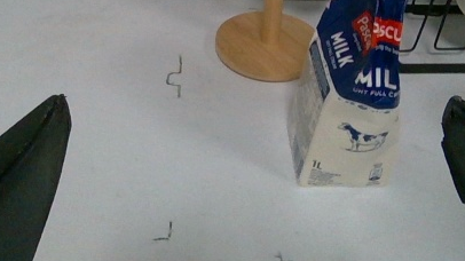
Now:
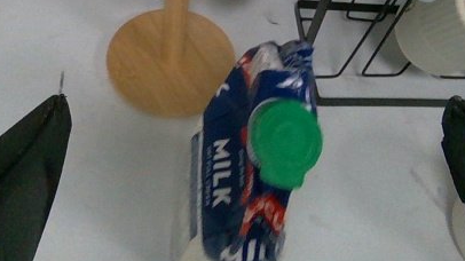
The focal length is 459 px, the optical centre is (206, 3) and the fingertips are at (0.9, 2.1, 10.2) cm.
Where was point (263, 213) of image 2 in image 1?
[385, 37]
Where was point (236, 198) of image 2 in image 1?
[358, 57]
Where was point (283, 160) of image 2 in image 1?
out of view
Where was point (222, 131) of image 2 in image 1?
[337, 28]
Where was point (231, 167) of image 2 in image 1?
[349, 45]
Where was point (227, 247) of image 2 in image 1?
[360, 72]
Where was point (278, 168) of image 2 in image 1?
out of view
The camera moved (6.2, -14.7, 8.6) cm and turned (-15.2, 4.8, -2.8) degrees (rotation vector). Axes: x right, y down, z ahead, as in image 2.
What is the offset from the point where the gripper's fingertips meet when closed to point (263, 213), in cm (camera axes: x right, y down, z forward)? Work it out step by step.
In image 1: (385, 37)
Lens distortion: small
With the camera's turn undone = (385, 37) rotated by (15.2, -4.8, 2.8) degrees = (345, -77)
Disparity in y = -77 − 213 = -290 px
Pixels from centre = -77 − 3 = -80 px
Depth = (focal length × move down − pixels from centre × move ahead) / disparity = (459 × (-14.7) − (-80) × 8.6) / (-290) = (-6747.3 − (-688)) / (-290) = -6059.3 / (-290) = 20.9 cm
Right of the camera = (x − centre x) × depth / focal length = (263 − 206) × 20.9 / 459 = 2.6 cm
Down from the camera = (y − centre y) × depth / focal length = (213 − 3) × 20.9 / 459 = 9.6 cm
Offset = (right, down, depth) − fingertips = (2.6, 9.6, 20.9) − (0.9, 2.1, 10.2) = (1.7, 7.5, 10.7) cm
Would the fingertips close on that exact spot? no
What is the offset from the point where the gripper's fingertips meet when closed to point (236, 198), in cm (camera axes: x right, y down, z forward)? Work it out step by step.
In image 1: (358, 57)
Lens distortion: small
With the camera's turn undone = (358, 57) rotated by (15.2, -4.8, 2.8) degrees = (317, -59)
Disparity in y = -59 − 198 = -257 px
Pixels from centre = -59 − 3 = -62 px
Depth = (focal length × move down − pixels from centre × move ahead) / disparity = (459 × (-14.7) − (-62) × 8.6) / (-257) = (-6747.3 − (-533.2)) / (-257) = -6214.1 / (-257) = 24.2 cm
Right of the camera = (x − centre x) × depth / focal length = (236 − 206) × 24.2 / 459 = 1.6 cm
Down from the camera = (y − centre y) × depth / focal length = (198 − 3) × 24.2 / 459 = 10.3 cm
Offset = (right, down, depth) − fingertips = (1.6, 10.3, 24.2) − (0.9, 2.1, 10.2) = (0.7, 8.2, 14.0) cm
Would the fingertips close on that exact spot? no
